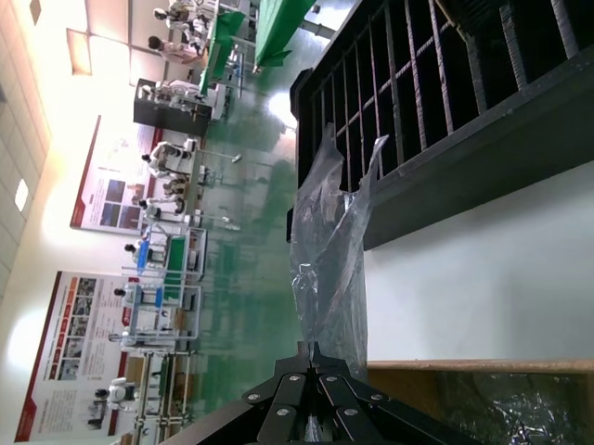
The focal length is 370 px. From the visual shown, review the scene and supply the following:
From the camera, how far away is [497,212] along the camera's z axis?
17.65 inches

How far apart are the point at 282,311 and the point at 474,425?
274.6 cm

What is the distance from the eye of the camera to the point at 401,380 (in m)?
0.446

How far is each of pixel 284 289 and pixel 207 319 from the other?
3.146 meters

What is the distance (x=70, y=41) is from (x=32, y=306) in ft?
17.764

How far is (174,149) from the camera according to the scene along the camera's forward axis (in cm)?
474.6

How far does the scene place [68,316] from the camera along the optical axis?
261.68 inches

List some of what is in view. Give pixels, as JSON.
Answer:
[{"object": "bag", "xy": [329, 251]}]

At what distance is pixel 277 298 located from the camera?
3.212 meters

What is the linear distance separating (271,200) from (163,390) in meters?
3.960

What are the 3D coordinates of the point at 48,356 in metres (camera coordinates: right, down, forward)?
(-4.350, 2.402, 6.371)

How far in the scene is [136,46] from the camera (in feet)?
25.791

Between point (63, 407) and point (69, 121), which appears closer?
point (63, 407)

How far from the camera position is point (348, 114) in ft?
2.009

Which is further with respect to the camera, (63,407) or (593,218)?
(63,407)

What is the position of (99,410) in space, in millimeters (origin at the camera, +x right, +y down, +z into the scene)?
(-3497, 3404, 6466)

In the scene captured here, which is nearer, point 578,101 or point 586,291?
point 578,101

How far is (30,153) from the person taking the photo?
21.227ft
